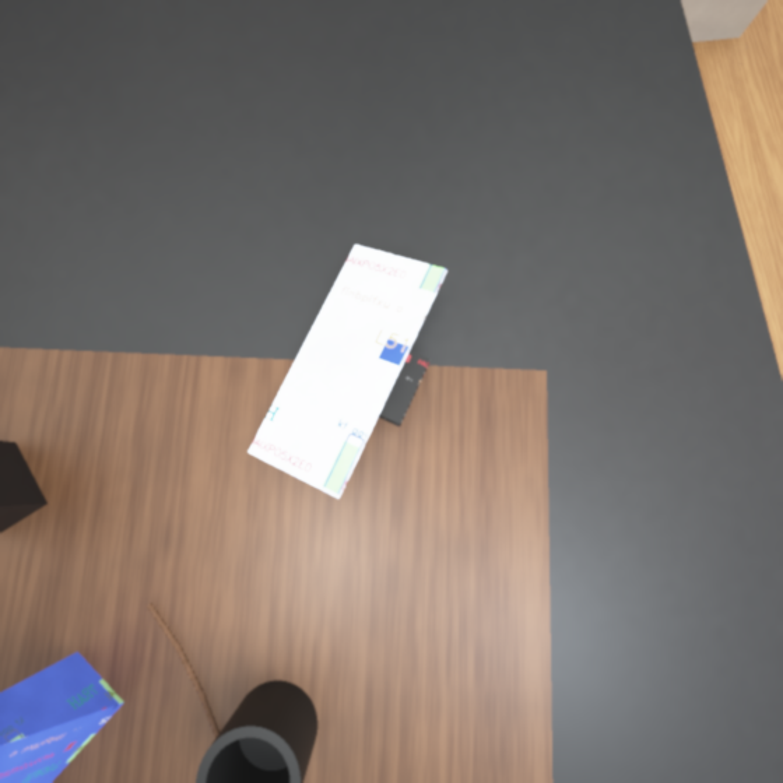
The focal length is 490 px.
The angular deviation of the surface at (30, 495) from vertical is 0°.
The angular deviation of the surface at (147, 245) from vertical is 90°.
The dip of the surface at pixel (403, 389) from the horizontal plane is 0°.
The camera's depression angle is 79°.
